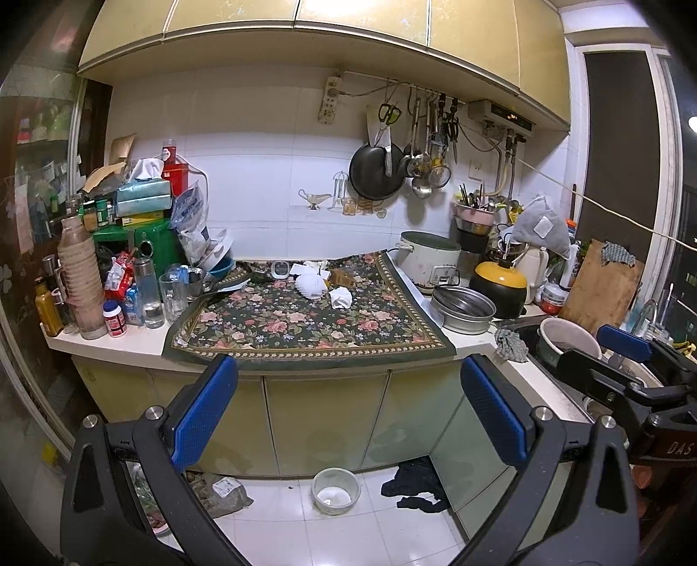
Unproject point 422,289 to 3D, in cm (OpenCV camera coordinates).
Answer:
(26.1, 3.2, 93.9)

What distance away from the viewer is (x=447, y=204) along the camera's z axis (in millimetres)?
1105

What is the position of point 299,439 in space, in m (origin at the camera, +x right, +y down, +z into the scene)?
(-0.159, 0.506, 0.739)

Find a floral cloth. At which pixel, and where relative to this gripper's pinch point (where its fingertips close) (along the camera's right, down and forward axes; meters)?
(305, 326), offset (-0.118, 0.086, 0.571)

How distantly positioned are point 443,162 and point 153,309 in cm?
109.8

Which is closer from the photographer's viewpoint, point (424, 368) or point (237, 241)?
point (424, 368)

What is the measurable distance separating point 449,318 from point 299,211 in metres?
0.655

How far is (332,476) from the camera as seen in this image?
82.5 cm

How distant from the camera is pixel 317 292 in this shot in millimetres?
848

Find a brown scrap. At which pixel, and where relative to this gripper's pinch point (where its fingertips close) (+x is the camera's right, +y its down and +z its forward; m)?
(339,275), offset (-0.035, -0.055, 0.837)

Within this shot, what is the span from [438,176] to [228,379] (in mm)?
1058

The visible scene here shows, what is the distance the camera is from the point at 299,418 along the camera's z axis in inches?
27.02

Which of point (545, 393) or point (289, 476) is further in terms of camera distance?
point (289, 476)

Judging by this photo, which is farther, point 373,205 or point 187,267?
point 373,205

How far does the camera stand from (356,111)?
0.862 m

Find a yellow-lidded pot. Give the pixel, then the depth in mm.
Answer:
(501,283), 839 mm

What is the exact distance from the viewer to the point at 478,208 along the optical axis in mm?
947

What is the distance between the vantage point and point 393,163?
89.3 cm

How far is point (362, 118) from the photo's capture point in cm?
87.8

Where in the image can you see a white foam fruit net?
(310, 285)

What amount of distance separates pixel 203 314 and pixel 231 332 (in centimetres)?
12.6

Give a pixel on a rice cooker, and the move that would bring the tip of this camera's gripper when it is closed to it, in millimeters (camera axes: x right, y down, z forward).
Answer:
(429,261), offset (278, -102, 770)
